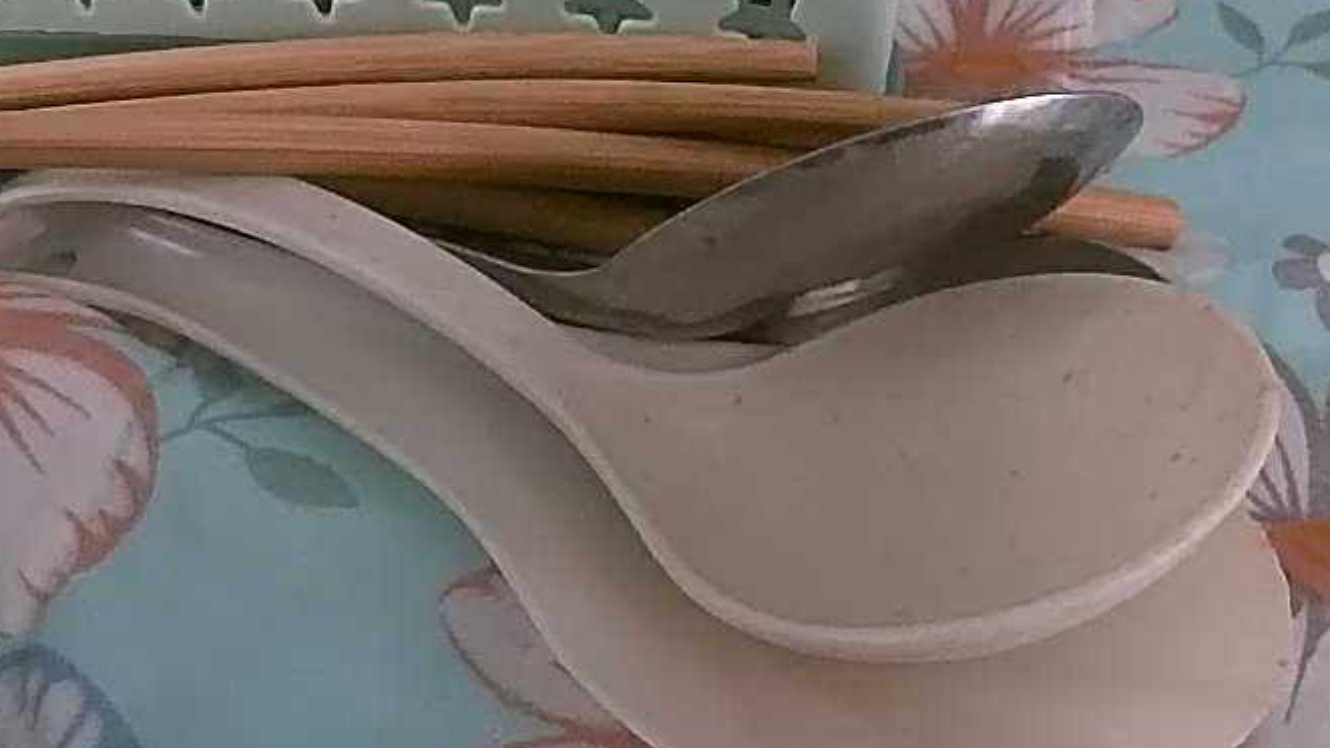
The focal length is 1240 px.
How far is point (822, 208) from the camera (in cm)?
11.1
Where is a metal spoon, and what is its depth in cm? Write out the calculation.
Pixel: (826, 206)
Edge pixels: (789, 162), (821, 287)
Size in pixels = √((821 − 789)² + (287 − 162)²) = 129 px
Physical size ≈ 1.2 cm
Depth = focal length × physical size ÷ size in pixels = 1240 × 1.2 ÷ 129 = 11.5 cm
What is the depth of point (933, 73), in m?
0.16
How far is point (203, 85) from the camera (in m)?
0.14
